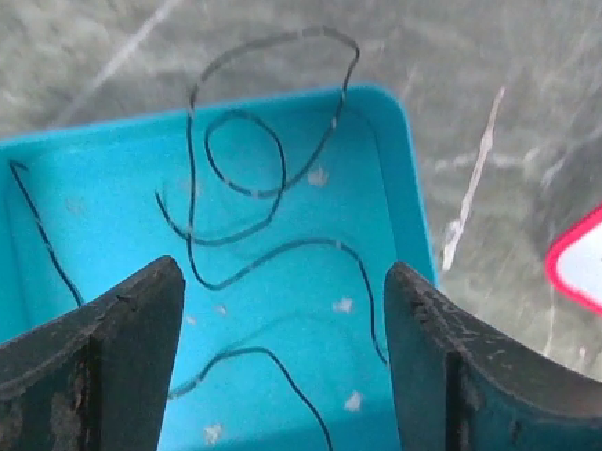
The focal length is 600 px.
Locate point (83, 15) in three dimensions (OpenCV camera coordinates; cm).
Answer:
(-10.7, -10.3, 28.9)

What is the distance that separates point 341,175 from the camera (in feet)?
1.007

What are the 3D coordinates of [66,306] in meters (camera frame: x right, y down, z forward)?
(-0.112, 0.039, 0.286)

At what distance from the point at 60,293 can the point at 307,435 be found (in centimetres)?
14.0

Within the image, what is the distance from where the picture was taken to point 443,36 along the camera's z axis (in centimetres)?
31.8

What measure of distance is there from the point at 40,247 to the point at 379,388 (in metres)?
0.181

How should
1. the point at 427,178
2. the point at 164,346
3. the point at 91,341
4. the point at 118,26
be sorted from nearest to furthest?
the point at 91,341
the point at 164,346
the point at 118,26
the point at 427,178

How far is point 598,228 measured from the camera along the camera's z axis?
27.1 centimetres

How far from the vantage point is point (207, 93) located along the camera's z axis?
0.298 meters

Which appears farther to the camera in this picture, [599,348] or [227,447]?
[599,348]

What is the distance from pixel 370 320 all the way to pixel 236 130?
0.119 metres

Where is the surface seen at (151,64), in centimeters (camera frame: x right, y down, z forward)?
(-7.5, -8.1, 29.4)

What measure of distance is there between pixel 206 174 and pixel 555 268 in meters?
0.179

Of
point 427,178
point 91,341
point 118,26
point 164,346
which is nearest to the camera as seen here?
point 91,341

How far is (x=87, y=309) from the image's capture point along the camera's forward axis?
0.107 m

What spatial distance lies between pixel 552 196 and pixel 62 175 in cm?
25.8

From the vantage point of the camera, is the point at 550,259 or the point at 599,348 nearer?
the point at 550,259

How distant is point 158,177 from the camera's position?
0.959 ft

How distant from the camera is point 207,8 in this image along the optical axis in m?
0.298

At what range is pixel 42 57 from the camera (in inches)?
11.25

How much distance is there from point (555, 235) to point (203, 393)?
207 mm

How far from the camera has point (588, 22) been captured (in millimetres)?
332
